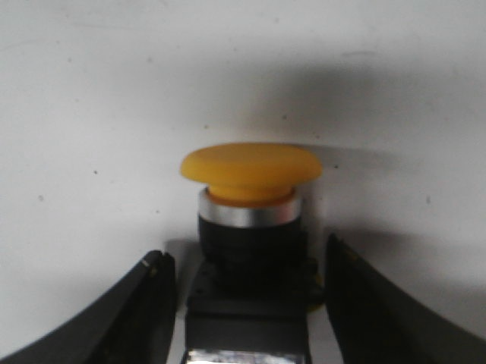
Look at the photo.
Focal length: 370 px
If I'm the end effector, what's the offset to the yellow cap at column 245, row 174 from my fingertips in m?

left by 0.002 metres, up by 0.039 metres, back by 0.013 metres

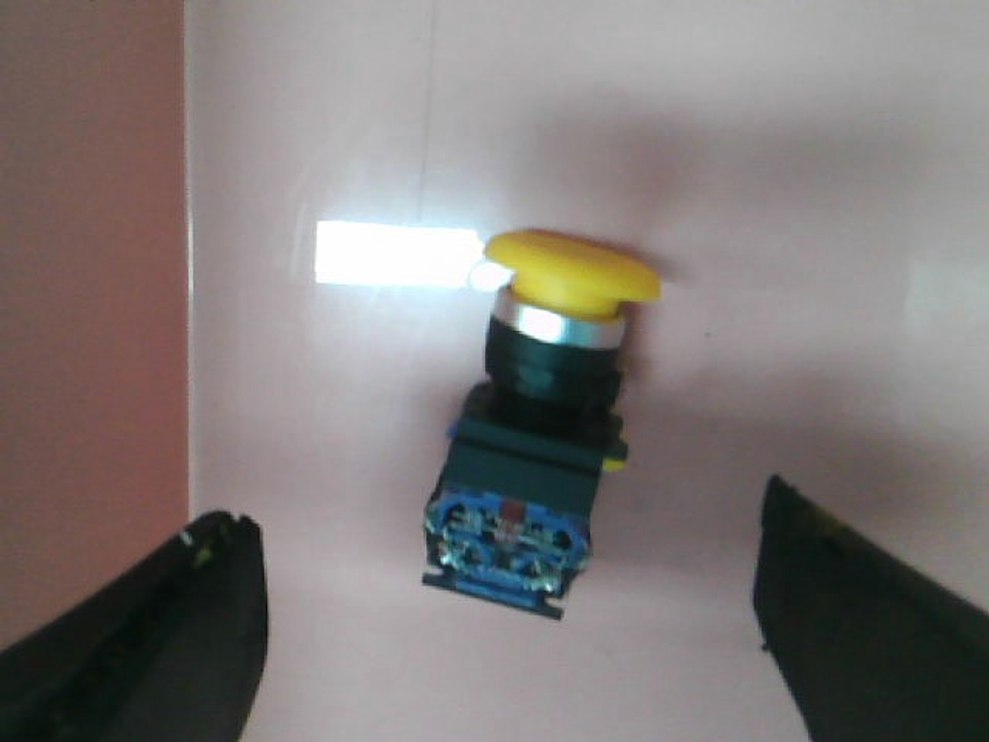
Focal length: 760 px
If I'm the end effector, what's the offset to the yellow cap at column 572, row 277 from my fingertips in m?

right by 0.013 metres, up by 0.032 metres, forward by 0.048 metres

